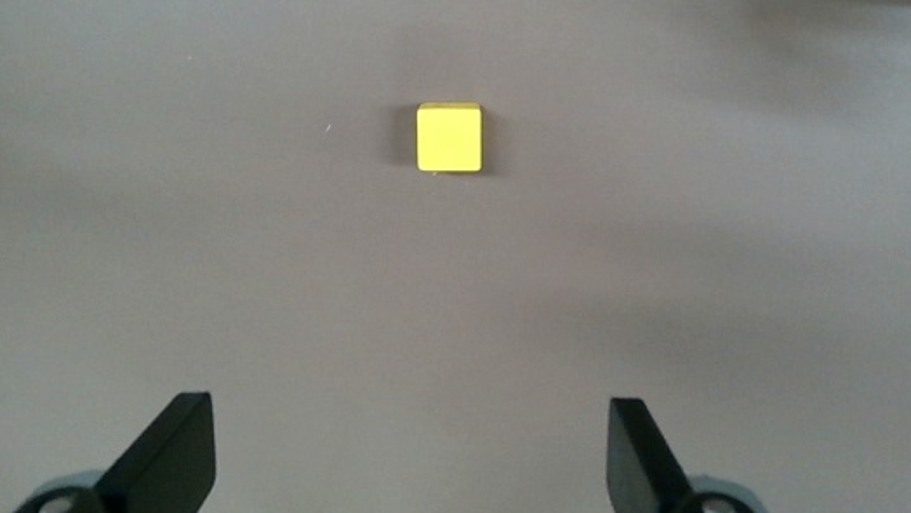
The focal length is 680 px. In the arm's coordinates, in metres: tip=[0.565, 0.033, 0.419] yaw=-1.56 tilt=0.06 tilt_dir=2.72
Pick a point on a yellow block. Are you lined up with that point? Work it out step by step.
Yellow block: pixel (452, 138)
Going straight down, the gripper lands at: (453, 167)
Offset right in the image ≈ -0.001 m
Offset up in the image ≈ 0.024 m
Image right, in the arm's axes = (cos(yaw), sin(yaw)) = (cos(-1.56), sin(-1.56)) = (0.011, -1.000)
Image up, in the arm's axes = (-sin(yaw), cos(yaw)) = (1.000, 0.011)
Move = offset right · image right + offset up · image up = -0.001 · (0.011, -1.000) + 0.024 · (1.000, 0.011) = (0.024, 0.001) m
Target = tip + move = (0.565, 0.033) + (0.024, 0.001) = (0.589, 0.034) m
Distance to move = √(0.024² + 0.001²) = 0.024 m
Lined up (within 0.02 m)? 0.024 ≥ 0.02, so no
